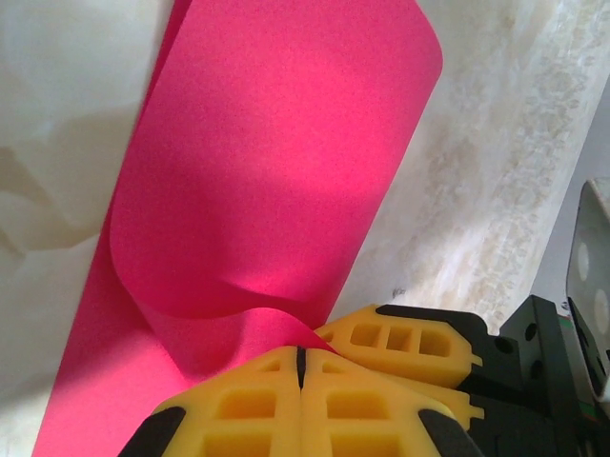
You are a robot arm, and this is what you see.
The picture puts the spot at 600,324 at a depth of 10.0 centimeters.
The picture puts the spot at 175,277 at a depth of 9.7 centimeters.
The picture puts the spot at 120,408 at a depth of 9.7 centimeters.
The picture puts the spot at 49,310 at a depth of 7.6 centimeters.
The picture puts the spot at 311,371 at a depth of 7.7 centimeters.
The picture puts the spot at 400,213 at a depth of 17.4 centimeters.
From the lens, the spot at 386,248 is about 17.5 centimeters away.
